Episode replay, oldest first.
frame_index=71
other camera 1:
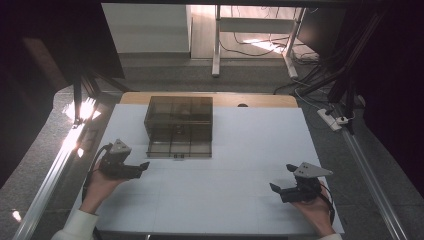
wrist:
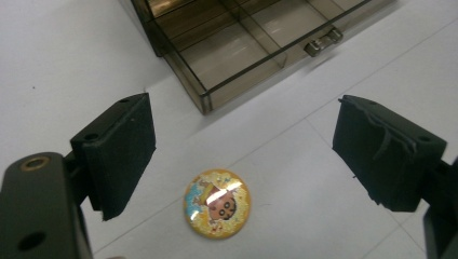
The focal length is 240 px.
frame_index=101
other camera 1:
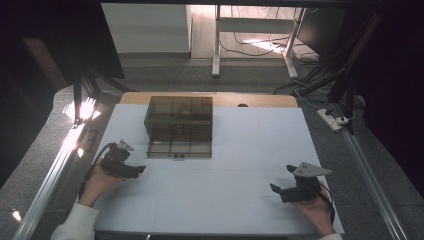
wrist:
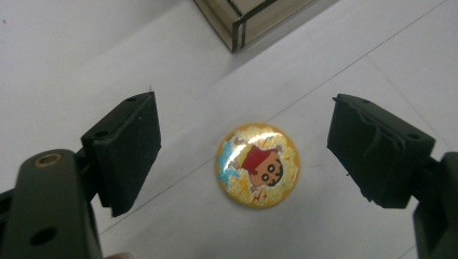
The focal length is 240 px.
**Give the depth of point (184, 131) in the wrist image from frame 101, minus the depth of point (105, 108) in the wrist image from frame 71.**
-56 millimetres

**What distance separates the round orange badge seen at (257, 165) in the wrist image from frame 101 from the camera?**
around 122 millimetres

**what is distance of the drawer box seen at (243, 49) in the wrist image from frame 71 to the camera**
around 209 millimetres

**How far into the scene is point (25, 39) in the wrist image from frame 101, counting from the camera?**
around 146 millimetres

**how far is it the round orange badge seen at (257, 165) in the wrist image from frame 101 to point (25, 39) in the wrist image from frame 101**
around 163 millimetres

